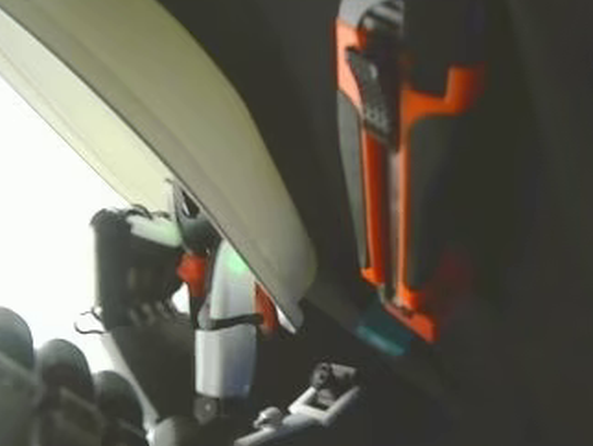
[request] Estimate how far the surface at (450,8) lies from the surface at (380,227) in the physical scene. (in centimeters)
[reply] around 8.9 cm
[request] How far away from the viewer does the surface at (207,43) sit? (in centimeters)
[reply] around 26.3 cm
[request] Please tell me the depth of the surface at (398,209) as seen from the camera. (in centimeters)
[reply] around 18.1 cm
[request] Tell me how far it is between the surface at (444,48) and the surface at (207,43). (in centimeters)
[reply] around 15.1 cm
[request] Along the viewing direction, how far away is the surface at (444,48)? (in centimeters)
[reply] around 13.0 cm
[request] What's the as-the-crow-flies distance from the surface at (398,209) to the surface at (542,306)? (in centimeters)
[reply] around 5.8 cm
